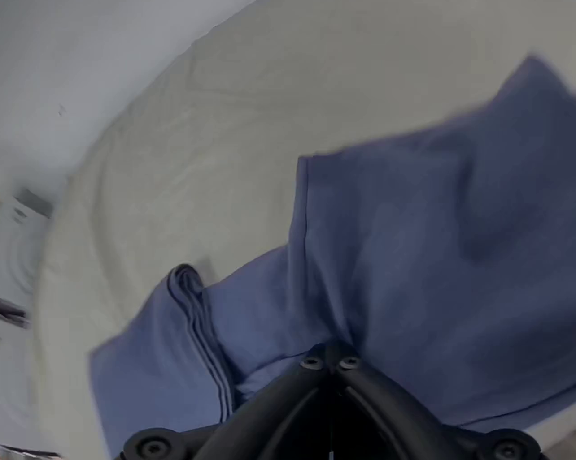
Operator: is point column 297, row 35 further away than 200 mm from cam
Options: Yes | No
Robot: Yes
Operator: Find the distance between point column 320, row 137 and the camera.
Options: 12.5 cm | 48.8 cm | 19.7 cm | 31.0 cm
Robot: 19.7 cm
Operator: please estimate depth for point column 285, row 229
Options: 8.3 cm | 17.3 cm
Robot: 17.3 cm
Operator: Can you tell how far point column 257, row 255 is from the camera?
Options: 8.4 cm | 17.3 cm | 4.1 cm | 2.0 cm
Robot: 17.3 cm
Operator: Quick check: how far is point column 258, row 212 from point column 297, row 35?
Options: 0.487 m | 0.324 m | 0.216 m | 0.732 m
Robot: 0.324 m
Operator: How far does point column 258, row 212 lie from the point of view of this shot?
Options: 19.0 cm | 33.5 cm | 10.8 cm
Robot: 19.0 cm
